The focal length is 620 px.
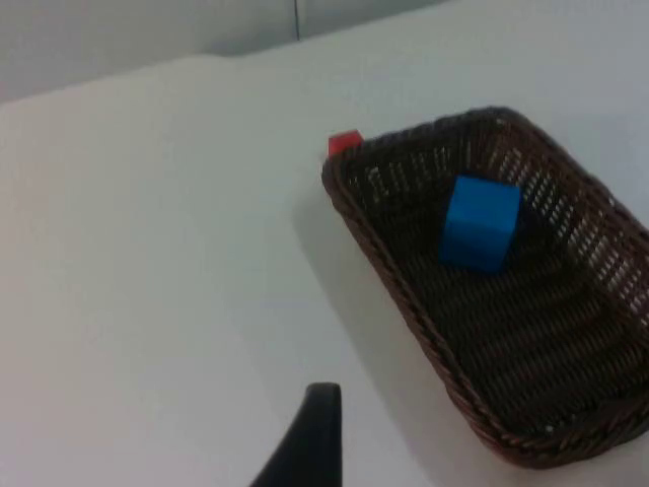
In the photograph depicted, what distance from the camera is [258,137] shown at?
25.10 inches

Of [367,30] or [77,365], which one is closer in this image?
[77,365]

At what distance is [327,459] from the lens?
0.117 m

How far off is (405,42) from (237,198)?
0.324 m

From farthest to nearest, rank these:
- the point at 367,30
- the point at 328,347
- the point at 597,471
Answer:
the point at 367,30 > the point at 328,347 > the point at 597,471

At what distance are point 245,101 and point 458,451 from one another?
43.8cm

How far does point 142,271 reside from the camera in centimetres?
51.9

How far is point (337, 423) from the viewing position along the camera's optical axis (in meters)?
0.128

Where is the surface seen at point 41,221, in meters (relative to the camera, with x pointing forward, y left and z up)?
(0.563, 0.258, 0.030)

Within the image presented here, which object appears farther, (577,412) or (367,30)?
(367,30)

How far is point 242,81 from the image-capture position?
70.6 centimetres

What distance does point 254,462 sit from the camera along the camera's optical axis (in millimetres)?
407

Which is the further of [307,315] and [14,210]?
[14,210]

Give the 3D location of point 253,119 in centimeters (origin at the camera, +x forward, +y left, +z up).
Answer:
(65.8, 8.0, 14.3)

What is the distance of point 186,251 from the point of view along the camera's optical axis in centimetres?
53.3

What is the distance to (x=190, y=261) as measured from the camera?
52.5 cm

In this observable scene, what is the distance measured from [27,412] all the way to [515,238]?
393 millimetres

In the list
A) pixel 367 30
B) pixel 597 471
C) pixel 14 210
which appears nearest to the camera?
pixel 597 471

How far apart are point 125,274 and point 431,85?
0.389m

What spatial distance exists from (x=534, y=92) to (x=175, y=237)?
1.349 ft

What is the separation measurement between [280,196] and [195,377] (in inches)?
7.78

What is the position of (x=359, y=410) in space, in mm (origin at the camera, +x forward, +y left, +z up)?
(428, -21, -107)

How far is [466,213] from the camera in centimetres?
46.2
